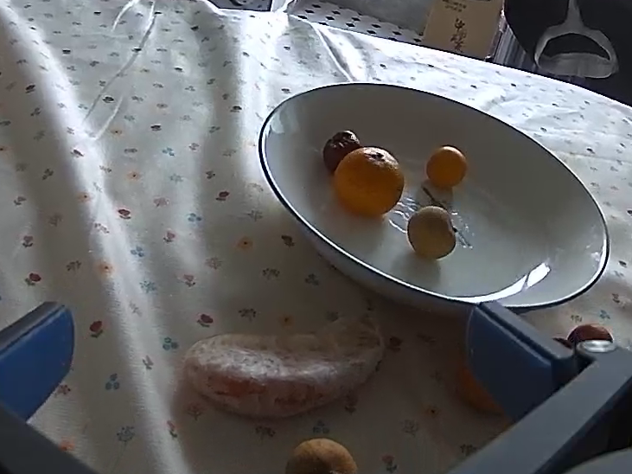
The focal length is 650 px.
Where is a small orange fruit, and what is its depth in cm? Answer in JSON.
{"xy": [369, 182], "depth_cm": 34.3}
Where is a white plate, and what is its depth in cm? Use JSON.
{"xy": [533, 233], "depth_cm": 36.4}
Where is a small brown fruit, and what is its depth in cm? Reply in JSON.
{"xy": [316, 463], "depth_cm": 20.2}
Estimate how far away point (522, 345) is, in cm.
10.8
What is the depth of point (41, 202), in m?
0.313
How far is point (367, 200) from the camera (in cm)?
34.4
